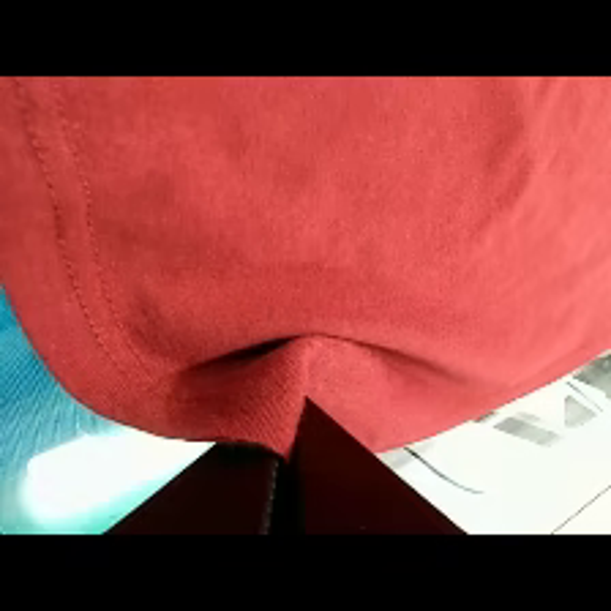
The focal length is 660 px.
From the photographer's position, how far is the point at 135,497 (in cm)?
21.9

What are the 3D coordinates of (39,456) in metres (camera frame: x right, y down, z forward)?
(-0.072, 0.041, 0.193)

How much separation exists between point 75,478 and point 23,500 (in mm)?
16

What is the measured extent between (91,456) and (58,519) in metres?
0.024

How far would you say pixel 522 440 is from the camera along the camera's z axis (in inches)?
14.82

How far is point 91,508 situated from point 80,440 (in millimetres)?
29

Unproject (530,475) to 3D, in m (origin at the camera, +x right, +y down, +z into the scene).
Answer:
(0.151, 0.099, 0.403)

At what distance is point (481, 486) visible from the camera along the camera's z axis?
1.219 feet

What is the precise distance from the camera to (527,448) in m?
0.385

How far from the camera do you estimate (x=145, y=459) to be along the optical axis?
0.703 ft

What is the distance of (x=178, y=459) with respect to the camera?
22.2cm

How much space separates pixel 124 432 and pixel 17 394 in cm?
3.7

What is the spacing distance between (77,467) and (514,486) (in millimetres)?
286

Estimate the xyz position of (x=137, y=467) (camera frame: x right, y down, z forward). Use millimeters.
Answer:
(-48, 50, 214)

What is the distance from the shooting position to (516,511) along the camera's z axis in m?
0.413

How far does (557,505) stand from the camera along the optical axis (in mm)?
448

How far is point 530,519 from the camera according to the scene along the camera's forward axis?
42.9 centimetres
